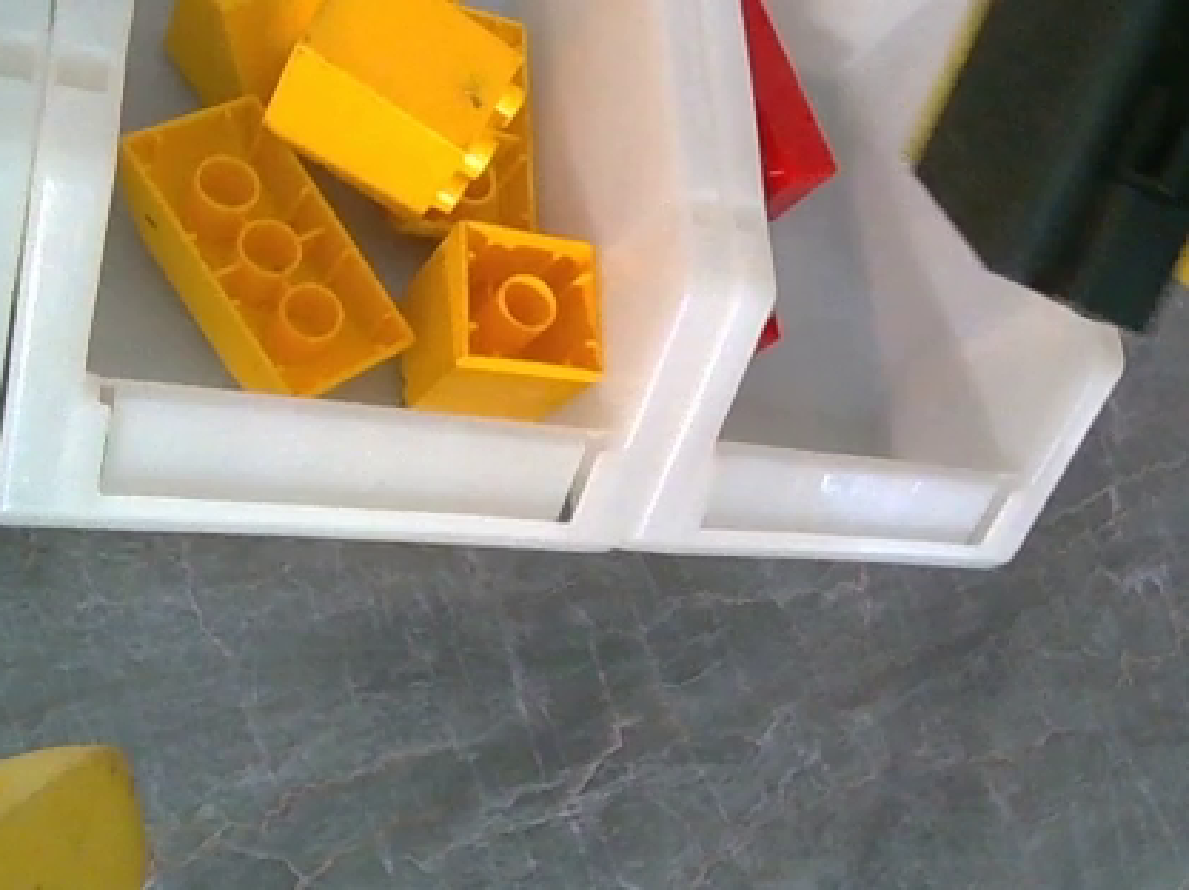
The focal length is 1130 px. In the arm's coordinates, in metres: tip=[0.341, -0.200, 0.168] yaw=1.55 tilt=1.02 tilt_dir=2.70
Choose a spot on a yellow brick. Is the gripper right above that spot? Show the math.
Yellow brick: pixel (500, 309)
Where the gripper would land: (240, 857)
Error right in the picture ≈ 0.026 m
Error up in the picture ≈ 0.105 m
Picture right, in the arm's axes = (cos(yaw), sin(yaw)) = (cos(1.55), sin(1.55)) = (0.021, 1.000)
Picture up, in the arm's axes = (-sin(yaw), cos(yaw)) = (-1.000, 0.021)
Move = error right × picture right + error up × picture up = 0.026 × (0.021, 1.000) + 0.105 × (-1.000, 0.021) = (-0.104, 0.028) m
New position = tip + move = (0.341, -0.200) + (-0.104, 0.028) = (0.237, -0.172) m
Distance to move = √((-0.104)² + 0.028²) = 0.108 m
Lined up (within 0.02 m)? 0.108 ≥ 0.02, so no
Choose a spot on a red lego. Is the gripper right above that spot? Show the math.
Red lego: pixel (799, 155)
Where the gripper would land: (240, 857)
Error right in the picture ≈ 0.113 m
Error up in the picture ≈ 0.180 m
Picture right, in the arm's axes = (cos(yaw), sin(yaw)) = (cos(1.55), sin(1.55)) = (0.021, 1.000)
Picture up, in the arm's axes = (-sin(yaw), cos(yaw)) = (-1.000, 0.021)
Move = error right × picture right + error up × picture up = 0.113 × (0.021, 1.000) + 0.180 × (-1.000, 0.021) = (-0.178, 0.117) m
New position = tip + move = (0.341, -0.200) + (-0.178, 0.117) = (0.163, -0.083) m
Distance to move = √((-0.178)² + 0.117²) = 0.213 m
Lined up (within 0.02 m)? 0.213 ≥ 0.02, so no
